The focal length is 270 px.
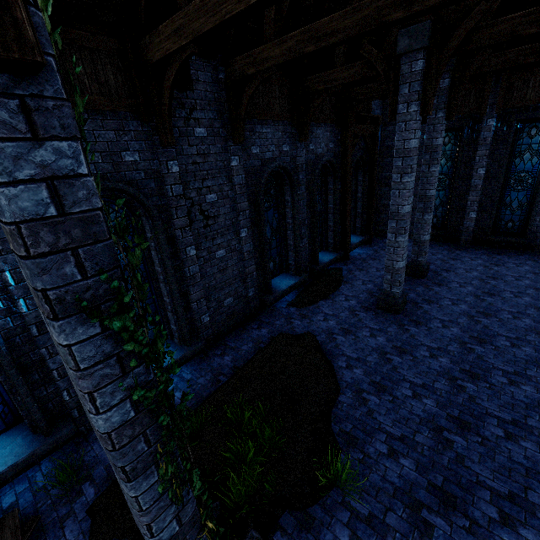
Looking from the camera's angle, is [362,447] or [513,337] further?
[513,337]

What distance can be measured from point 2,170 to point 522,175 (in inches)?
643

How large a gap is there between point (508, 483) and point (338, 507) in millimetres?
2613

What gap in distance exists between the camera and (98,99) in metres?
4.66

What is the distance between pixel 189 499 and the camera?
278cm

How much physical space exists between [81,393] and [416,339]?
7.64 metres

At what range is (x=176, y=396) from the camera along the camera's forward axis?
20.5 feet

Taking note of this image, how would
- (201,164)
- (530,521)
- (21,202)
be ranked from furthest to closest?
(201,164)
(530,521)
(21,202)

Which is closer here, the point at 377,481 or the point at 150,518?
the point at 150,518

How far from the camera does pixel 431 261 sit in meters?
12.1

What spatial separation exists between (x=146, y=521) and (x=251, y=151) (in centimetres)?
767

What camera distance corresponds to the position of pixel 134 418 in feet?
7.00

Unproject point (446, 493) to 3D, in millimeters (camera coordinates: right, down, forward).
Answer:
(2657, 3355, 4059)

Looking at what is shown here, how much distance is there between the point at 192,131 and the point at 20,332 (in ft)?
16.8

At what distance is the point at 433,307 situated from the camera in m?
8.68

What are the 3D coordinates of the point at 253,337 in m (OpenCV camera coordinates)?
(-0.49, 2.00, 8.06)

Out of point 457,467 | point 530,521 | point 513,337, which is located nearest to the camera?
point 530,521

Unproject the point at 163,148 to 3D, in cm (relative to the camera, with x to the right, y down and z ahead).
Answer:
(-223, -255, 565)

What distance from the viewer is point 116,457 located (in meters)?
2.12

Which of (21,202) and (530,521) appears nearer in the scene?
(21,202)

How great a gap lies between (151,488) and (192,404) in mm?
3792

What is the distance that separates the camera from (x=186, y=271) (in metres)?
6.63

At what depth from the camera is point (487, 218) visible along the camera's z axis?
41.6ft
